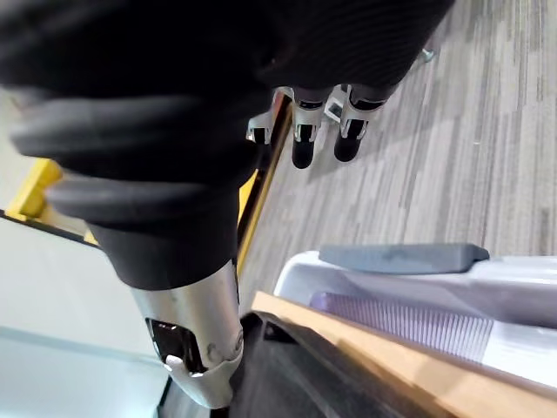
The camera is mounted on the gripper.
Operator: Which one is less deep in the scene, the surface at (201,368) or the surface at (312,116)?
Robot: the surface at (201,368)
Operator: Please tell me the depth of the surface at (399,229) as seen from the camera. I need it in mm.
Robot: 878 mm from the camera.
Operator: Looking at this photo, what's the depth of the surface at (492,102)? I need it in mm.
Robot: About 764 mm.
Operator: is the surface at (404,66) further away than 41 mm from cam
Answer yes or no.
Robot: Yes
Operator: Estimate the camera's range to the surface at (175,345). I need it in mm.
Robot: About 79 mm from the camera.
Operator: Next, the distance between the surface at (201,368) and the surface at (175,345). I need it in mm.
Robot: I'd say 17 mm.
